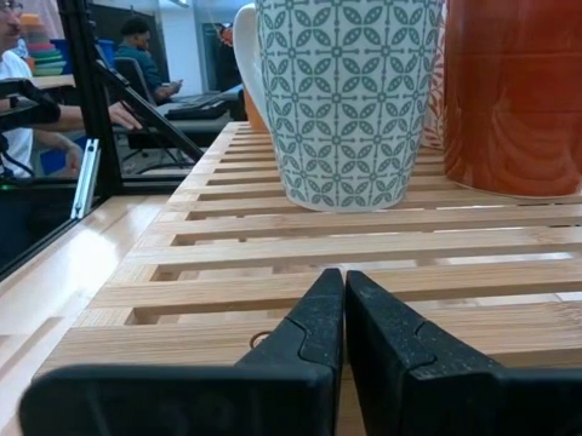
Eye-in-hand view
Operator: From where this photo was taken, how far away is the spot at (203,230) in inches? Tell me briefly.
Robot: 7 inches or so.
Operator: depth of the spot at (289,183)
[inches] Tell me briefly.
Robot: 8 inches.
Operator: Looking at this photo, what's the depth of the table at (62,276) in inches? Tell me briefly.
Robot: 16 inches, roughly.
Operator: Which object lies further away from the lens, the patterned mug at (338,97) or the spot at (469,115)? Tell me briefly.
Robot: The spot at (469,115).
Operator: Can you tell me whether the spot at (366,176) or the spot at (72,22) is closer to the camera? Tell me briefly.
Robot: The spot at (366,176) is closest.
Operator: Tell me whether the spot at (410,259) is closer to the camera than the spot at (115,310). Yes or no?
Robot: No
Operator: If you measured straight from the table at (62,276) to the patterned mug at (338,97) with a ruler, what would you get in inches? Tell me briefly.
Robot: Roughly 14 inches.
